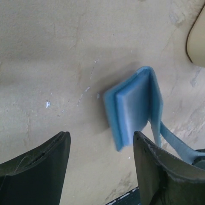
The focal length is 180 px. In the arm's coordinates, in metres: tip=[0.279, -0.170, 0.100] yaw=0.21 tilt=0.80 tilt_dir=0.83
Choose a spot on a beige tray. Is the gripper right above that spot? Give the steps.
Beige tray: pixel (204, 47)
Going straight down, the gripper lands at: (53, 101)
Error right in the image ≈ 0.267 m
Error up in the image ≈ 0.050 m
Image right, in the arm's axes = (cos(yaw), sin(yaw)) = (cos(0.21), sin(0.21)) = (0.978, 0.208)
Image up, in the arm's axes = (-sin(yaw), cos(yaw)) = (-0.208, 0.978)
Move = error right · image right + error up · image up = 0.267 · (0.978, 0.208) + 0.050 · (-0.208, 0.978) = (0.251, 0.104) m
Goal = tip + move = (0.279, -0.170) + (0.251, 0.104) = (0.530, -0.066) m
Distance to move = √(0.251² + 0.104²) = 0.272 m
Lined up (within 0.02 m)? 0.272 ≥ 0.02, so no
